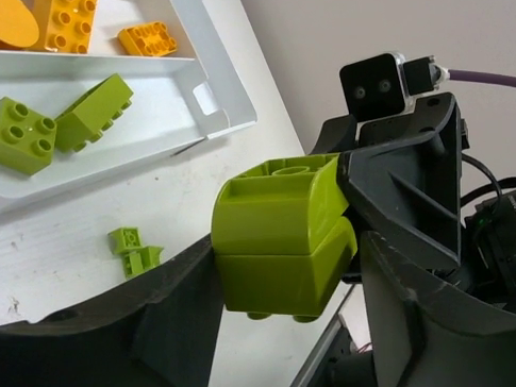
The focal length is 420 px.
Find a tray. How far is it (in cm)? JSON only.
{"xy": [190, 98], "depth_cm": 43.2}
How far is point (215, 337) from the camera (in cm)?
12.0
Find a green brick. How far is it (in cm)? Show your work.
Pixel: (15, 139)
Opposite edges: (6, 166), (29, 109)
Size in the image = sqrt((29 - 6)**2 + (166 - 109)**2) = 61 px
True size ~ 3.5 cm
Distance = focal length * true size / size in the image = 420 * 3.5 / 61 = 24.1 cm
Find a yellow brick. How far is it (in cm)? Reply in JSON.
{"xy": [65, 1], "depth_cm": 27.6}
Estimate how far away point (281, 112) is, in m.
0.708
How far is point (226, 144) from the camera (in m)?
0.491
